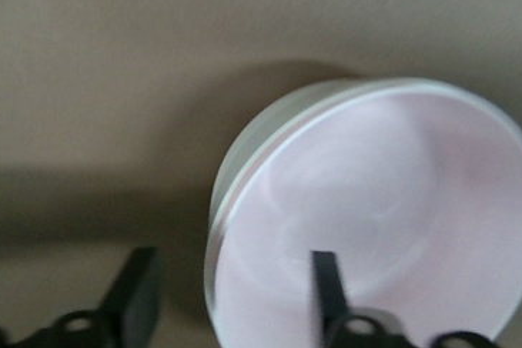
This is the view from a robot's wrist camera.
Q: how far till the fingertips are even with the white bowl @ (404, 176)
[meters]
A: The gripper's remaining advance to be level with the white bowl @ (404, 176) is 0.050 m.
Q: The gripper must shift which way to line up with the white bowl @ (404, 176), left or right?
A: The lateral correction needed for the white bowl @ (404, 176) is to the right.
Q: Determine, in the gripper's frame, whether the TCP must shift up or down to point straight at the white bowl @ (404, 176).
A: To aim directly at the white bowl @ (404, 176), the end effector must shift, in its own frame, up.
